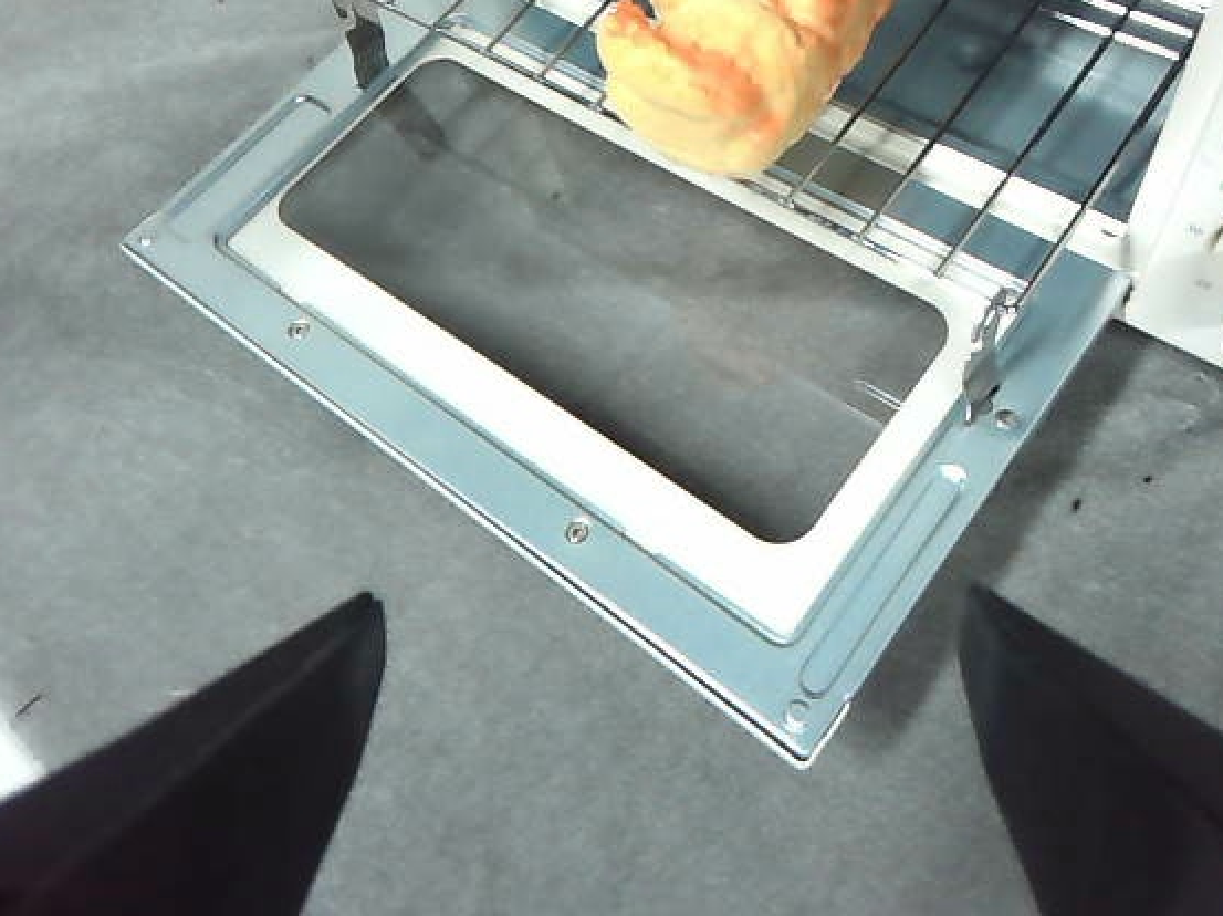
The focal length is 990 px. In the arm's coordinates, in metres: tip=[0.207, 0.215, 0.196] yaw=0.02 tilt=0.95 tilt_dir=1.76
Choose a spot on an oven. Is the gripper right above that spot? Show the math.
Oven: pixel (733, 401)
Where the gripper would land: (811, 836)
Offset right in the picture ~ -0.016 m
Offset up in the picture ~ 0.132 m
Picture right, in the arm's axes = (cos(yaw), sin(yaw)) = (cos(0.02), sin(0.02)) = (1.000, 0.020)
Picture up, in the arm's axes = (-sin(yaw), cos(yaw)) = (-0.020, 1.000)
Move = offset right * picture right + offset up * picture up = -0.016 * (1.000, 0.020) + 0.132 * (-0.020, 1.000) = (-0.019, 0.132) m
Goal = tip + move = (0.207, 0.215) + (-0.019, 0.132) = (0.188, 0.347) m
Length of the move = sqrt((-0.019)**2 + 0.132**2) = 0.133 m
Lined up (within 0.02 m)? 0.133 >= 0.02, so no
